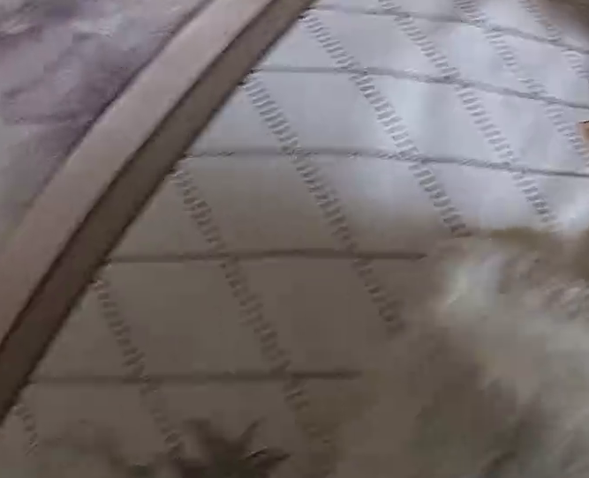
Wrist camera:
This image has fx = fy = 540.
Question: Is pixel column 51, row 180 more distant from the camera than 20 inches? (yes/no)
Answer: No.

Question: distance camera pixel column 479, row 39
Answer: Approx. 12.8 inches.

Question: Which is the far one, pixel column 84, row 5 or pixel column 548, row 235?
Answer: Pixel column 84, row 5.

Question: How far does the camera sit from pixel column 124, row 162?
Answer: Approx. 10.4 inches.

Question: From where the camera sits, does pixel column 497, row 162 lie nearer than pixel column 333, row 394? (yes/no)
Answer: No.

